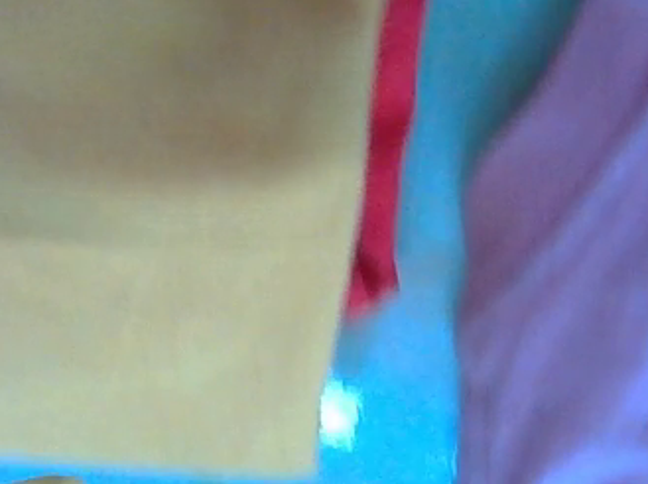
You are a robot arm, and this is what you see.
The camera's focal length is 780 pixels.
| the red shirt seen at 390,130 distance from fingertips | 0.082 meters |
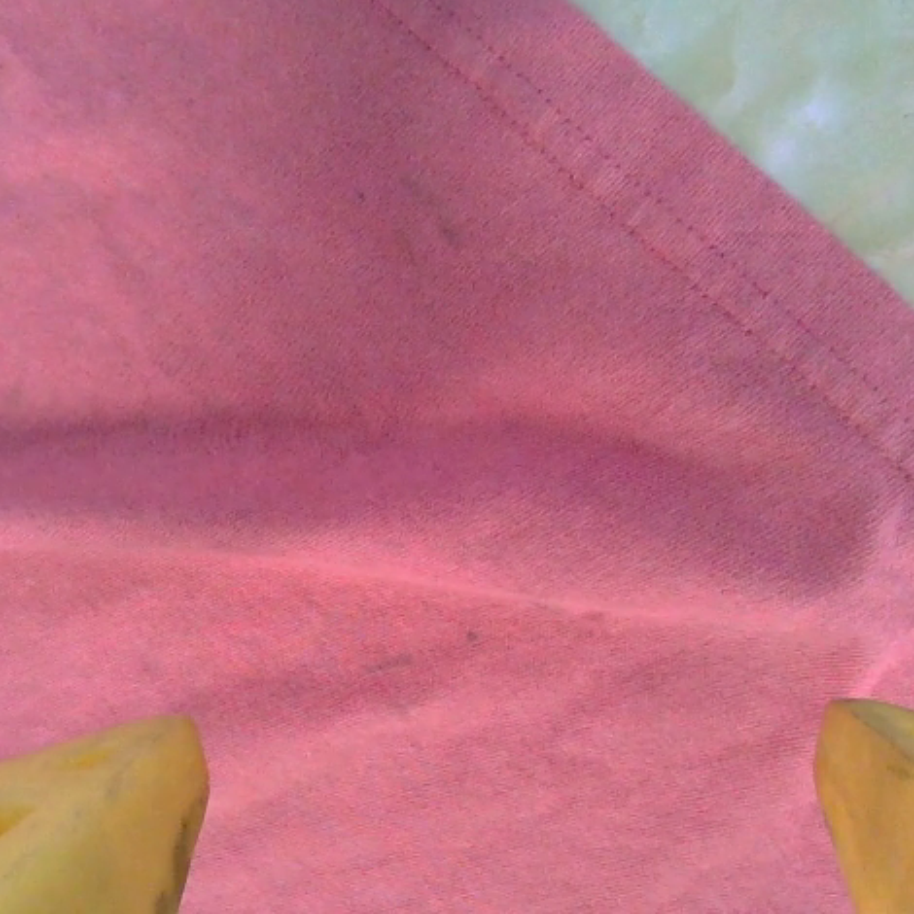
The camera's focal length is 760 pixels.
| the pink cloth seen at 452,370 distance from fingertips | 0.064 meters |
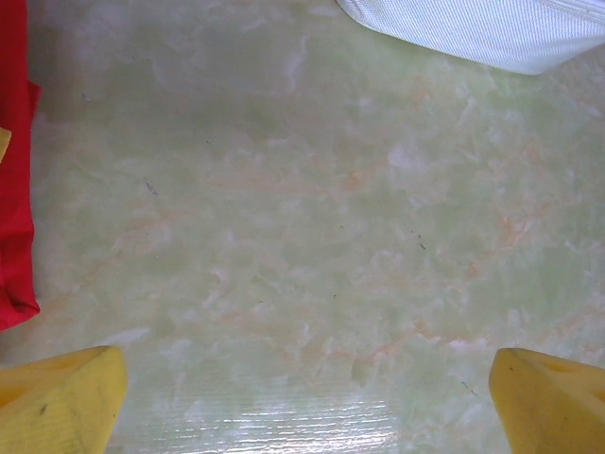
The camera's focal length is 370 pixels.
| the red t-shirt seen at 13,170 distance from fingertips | 0.165 meters |
